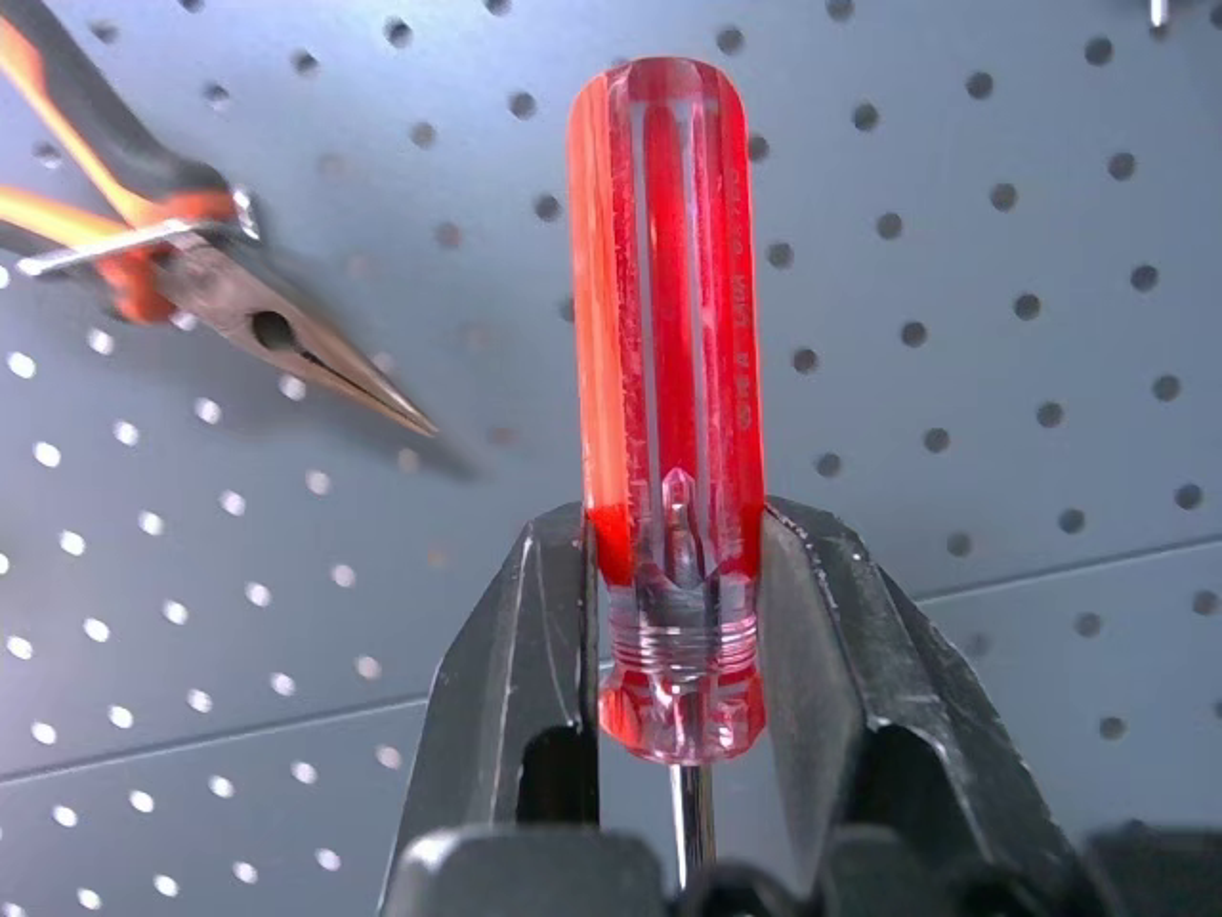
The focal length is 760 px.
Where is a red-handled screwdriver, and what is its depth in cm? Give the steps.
Pixel: (663, 291)
Opposite edges: (583, 473), (762, 464)
Size in the image = √((762 − 583)² + (473 − 464)²) = 179 px
Real size ≈ 2.4 cm
Distance from the camera = focal length × real size / size in the image = 760 × 2.4 / 179 = 10.2 cm
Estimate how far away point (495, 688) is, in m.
0.07
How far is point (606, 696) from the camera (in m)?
0.10
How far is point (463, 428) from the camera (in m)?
0.21
